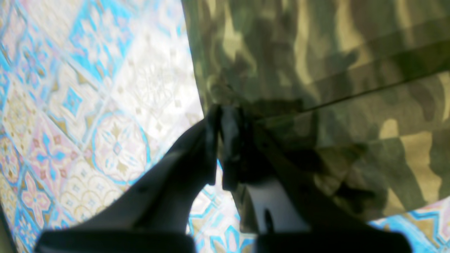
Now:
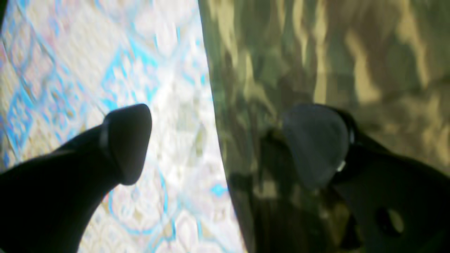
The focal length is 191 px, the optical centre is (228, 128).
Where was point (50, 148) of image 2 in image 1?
[27, 108]
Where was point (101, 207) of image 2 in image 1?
[84, 161]
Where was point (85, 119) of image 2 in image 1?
[57, 76]
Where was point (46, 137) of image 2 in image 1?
[22, 97]
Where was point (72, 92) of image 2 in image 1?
[41, 50]
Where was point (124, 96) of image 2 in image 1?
[96, 51]
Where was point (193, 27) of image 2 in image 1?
out of view
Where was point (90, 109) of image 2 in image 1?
[61, 65]
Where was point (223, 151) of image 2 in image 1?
[199, 103]
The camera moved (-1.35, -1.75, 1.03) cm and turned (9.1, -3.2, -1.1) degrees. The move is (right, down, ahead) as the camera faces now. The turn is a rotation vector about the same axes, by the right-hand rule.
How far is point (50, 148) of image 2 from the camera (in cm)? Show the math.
Match in image 1: (27, 108)
Lens distortion: too large to triangulate
Depth by eye: about 27.6 cm
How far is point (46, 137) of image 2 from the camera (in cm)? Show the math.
Match in image 1: (22, 97)
Lens distortion: too large to triangulate
Depth by eye: about 28.3 cm
